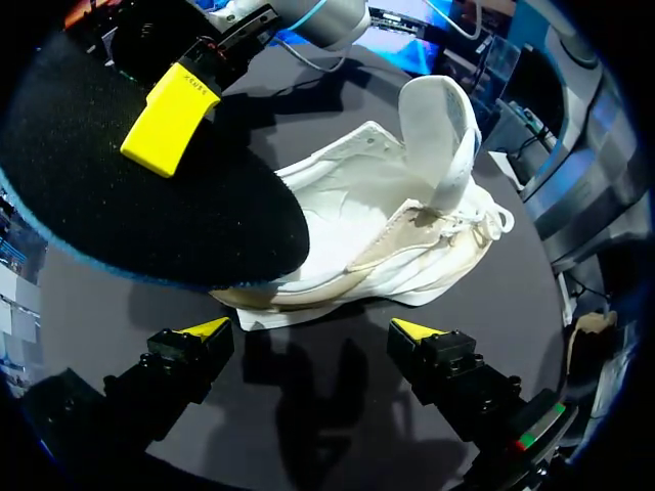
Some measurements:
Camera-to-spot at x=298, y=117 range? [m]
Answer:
roughly 0.296 m
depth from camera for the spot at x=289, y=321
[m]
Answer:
roughly 0.164 m
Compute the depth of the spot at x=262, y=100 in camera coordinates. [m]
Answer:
roughly 0.319 m
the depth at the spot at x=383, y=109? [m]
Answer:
roughly 0.324 m
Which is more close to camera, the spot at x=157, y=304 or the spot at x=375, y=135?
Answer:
the spot at x=375, y=135
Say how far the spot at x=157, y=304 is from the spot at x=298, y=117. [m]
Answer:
roughly 0.319 m
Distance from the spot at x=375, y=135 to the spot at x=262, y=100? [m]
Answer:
roughly 0.321 m
